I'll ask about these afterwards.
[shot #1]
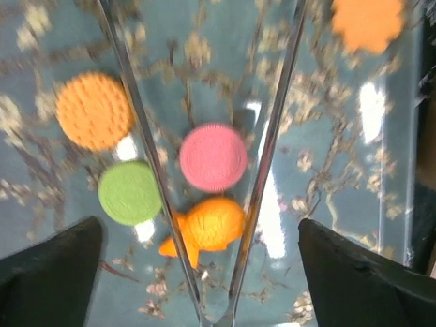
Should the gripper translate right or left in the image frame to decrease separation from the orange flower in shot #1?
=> Right
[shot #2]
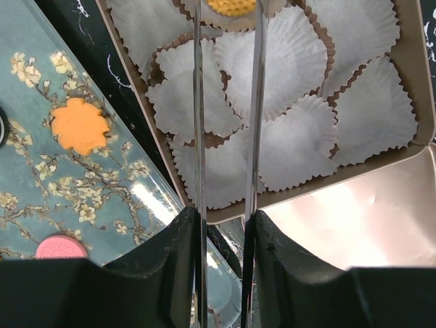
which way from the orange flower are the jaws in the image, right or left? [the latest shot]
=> Right
